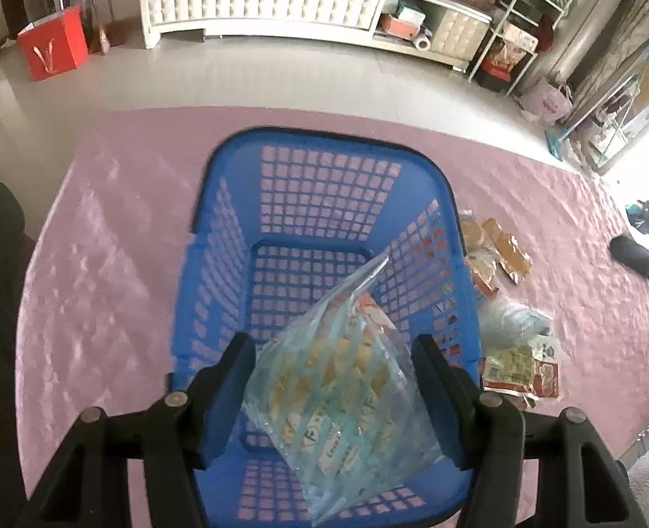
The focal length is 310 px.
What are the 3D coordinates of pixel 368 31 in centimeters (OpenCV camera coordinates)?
(20.6, -111.6, 118.0)

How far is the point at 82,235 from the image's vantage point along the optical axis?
274 millimetres

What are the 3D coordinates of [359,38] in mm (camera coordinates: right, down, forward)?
(164, -1093, 1212)

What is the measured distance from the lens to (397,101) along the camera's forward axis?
116.3cm

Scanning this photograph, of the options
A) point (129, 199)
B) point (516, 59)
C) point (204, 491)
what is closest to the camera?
point (204, 491)

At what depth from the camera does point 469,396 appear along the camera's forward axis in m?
0.075

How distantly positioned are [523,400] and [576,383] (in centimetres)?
14.1

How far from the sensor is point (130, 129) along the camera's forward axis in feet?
1.128

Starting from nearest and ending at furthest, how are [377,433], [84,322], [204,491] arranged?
[377,433] → [204,491] → [84,322]

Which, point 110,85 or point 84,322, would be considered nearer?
point 84,322

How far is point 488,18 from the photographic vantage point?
1.025 meters

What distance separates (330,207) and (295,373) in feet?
0.653

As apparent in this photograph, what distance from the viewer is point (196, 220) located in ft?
0.574

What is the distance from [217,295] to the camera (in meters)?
0.211

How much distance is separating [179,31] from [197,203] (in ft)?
5.477

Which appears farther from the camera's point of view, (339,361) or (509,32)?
(509,32)

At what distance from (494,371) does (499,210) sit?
0.773 feet

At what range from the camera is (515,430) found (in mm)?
59

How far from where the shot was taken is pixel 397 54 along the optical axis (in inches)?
52.92

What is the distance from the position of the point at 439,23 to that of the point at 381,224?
4.918ft

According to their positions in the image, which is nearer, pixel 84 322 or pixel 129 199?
pixel 84 322

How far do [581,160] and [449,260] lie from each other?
6.427 feet

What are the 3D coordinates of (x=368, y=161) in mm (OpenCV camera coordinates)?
(34, -80, 232)
